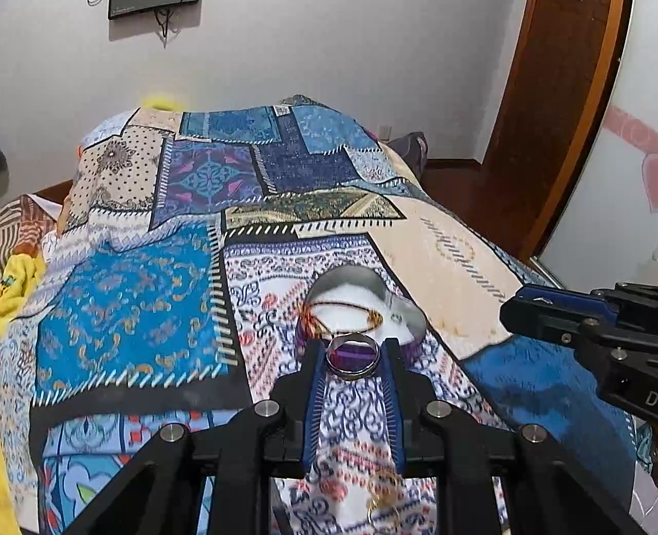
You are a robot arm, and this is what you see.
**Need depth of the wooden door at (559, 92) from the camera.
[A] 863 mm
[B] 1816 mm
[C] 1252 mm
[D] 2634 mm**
C

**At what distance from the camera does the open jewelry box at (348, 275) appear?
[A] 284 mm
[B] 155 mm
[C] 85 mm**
A

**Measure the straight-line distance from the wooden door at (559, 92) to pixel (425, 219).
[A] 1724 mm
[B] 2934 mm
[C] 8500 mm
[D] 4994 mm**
A

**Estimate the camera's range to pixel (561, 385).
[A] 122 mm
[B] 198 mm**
B

